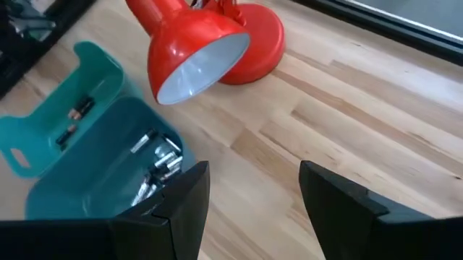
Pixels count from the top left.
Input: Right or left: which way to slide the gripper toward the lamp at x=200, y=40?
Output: Left.
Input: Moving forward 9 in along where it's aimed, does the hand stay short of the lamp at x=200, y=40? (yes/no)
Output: No.
